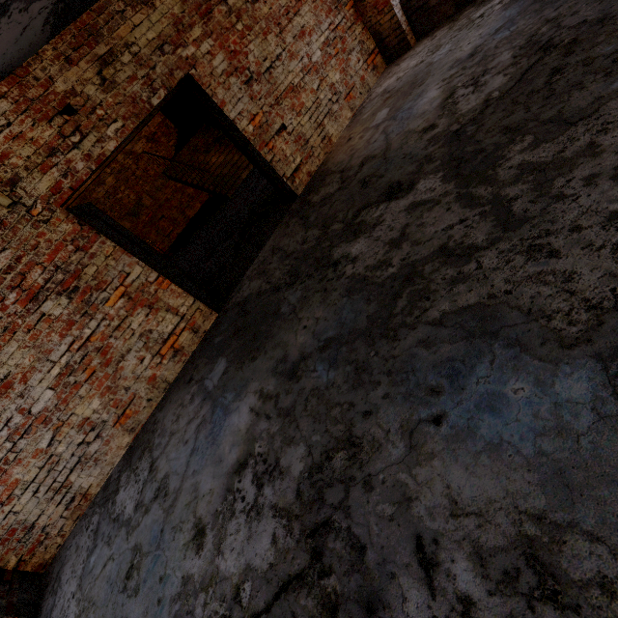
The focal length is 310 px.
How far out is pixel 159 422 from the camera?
382cm

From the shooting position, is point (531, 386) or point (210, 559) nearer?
point (531, 386)

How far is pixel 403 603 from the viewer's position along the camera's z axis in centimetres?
129

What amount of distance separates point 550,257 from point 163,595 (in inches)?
132

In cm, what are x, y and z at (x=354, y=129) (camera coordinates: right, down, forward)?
(78, -306, 527)

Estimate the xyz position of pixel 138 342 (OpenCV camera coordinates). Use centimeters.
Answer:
(-220, 43, 399)

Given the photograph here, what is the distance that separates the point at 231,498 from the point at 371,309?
1769 mm

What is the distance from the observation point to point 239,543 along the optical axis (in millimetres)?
2010

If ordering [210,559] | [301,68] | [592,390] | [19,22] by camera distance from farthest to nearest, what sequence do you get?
[301,68] → [19,22] → [210,559] → [592,390]

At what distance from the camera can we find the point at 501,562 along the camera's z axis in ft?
3.84

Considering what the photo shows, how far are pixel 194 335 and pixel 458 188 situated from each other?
3.68 m

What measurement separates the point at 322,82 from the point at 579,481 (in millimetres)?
6242

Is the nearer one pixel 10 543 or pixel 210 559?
pixel 210 559

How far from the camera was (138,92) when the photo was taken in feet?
12.4

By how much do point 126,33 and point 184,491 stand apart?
5061 mm

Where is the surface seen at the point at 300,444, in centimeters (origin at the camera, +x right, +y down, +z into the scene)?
(-6, 94, 214)

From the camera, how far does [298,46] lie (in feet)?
16.5

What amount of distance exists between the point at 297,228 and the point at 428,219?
2.21 metres

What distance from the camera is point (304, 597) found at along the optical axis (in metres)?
1.56

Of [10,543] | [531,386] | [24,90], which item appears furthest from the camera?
[10,543]

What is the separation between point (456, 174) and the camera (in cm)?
271

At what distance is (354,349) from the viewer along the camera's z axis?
232 centimetres
